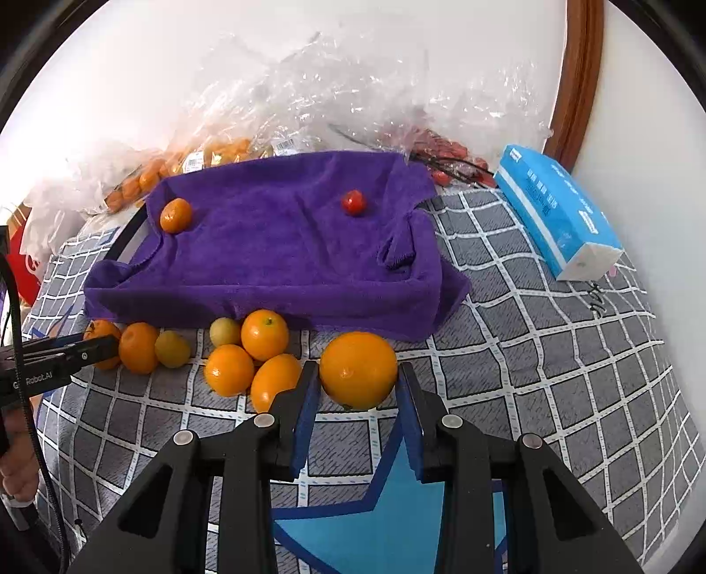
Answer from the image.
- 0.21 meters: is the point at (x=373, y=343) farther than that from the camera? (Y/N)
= N
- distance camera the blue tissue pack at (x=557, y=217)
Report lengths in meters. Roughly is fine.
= 0.19
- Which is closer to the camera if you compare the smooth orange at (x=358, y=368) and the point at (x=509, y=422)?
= smooth orange at (x=358, y=368)
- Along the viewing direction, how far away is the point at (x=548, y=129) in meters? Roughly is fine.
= 0.27
